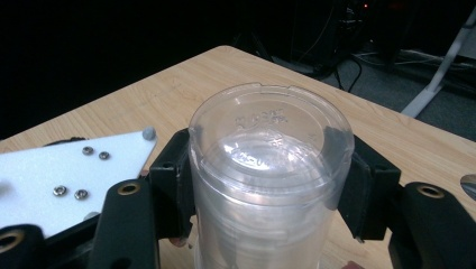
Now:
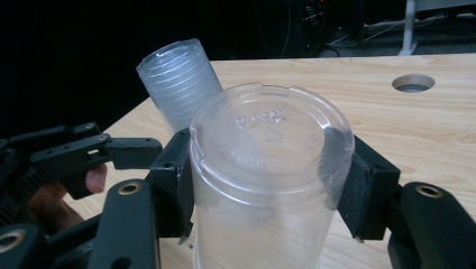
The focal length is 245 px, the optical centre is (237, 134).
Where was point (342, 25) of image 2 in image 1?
[375, 39]
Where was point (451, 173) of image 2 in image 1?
out of view
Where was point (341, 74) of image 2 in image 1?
[396, 139]
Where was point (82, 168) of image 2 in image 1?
out of view
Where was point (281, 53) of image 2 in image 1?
[306, 50]
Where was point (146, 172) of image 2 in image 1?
hidden
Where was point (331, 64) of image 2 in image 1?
[385, 117]
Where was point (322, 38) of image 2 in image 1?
[351, 47]
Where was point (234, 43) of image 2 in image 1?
[261, 22]
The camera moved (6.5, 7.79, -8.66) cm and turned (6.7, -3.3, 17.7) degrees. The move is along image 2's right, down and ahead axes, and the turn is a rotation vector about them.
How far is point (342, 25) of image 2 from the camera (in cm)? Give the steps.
Match in image 1: (375, 39)
Lens distortion: small
With the camera's turn undone = (375, 39) rotated by (-6.7, 3.3, -17.7) degrees = (356, 30)
Shift in x = 356 - 342 = 14 px
Pixels from centre = 356 - 237 = 119 px
Depth = (focal length * move right - pixels from centre * move ahead) / shift = (245 * 6.5 - 119 * (-8.66)) / 14 = (1592.5 - (-1030.54)) / 14 = 2623.04 / 14 = 187.4 cm
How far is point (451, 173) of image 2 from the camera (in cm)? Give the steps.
Match in image 1: out of view, so can't triangulate
Depth by eye ~ 23.0 cm
